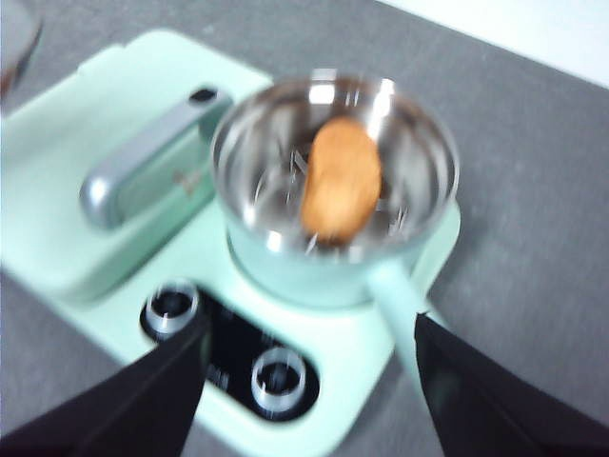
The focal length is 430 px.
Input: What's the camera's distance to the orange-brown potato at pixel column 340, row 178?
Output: 264 millimetres
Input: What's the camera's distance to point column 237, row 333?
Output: 292 millimetres
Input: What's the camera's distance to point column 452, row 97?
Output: 521 millimetres
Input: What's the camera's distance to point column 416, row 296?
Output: 244 millimetres
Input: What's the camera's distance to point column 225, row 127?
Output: 281 millimetres
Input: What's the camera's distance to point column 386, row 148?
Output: 310 millimetres
